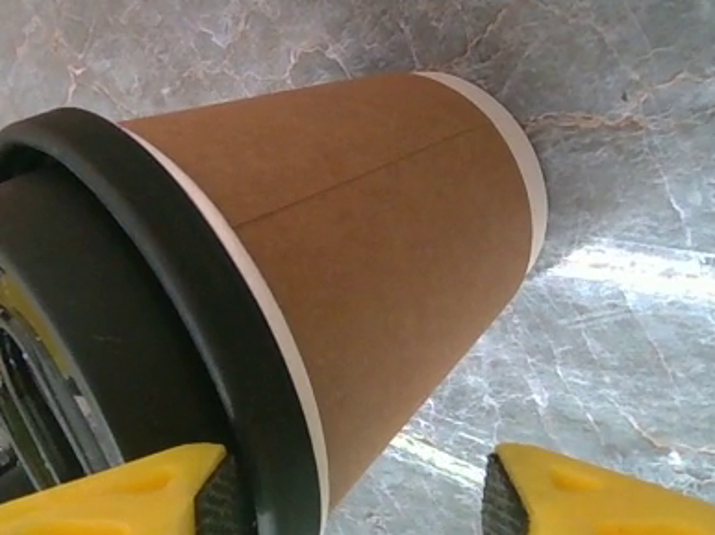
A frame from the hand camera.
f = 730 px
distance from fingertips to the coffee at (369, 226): 3.8 centimeters.
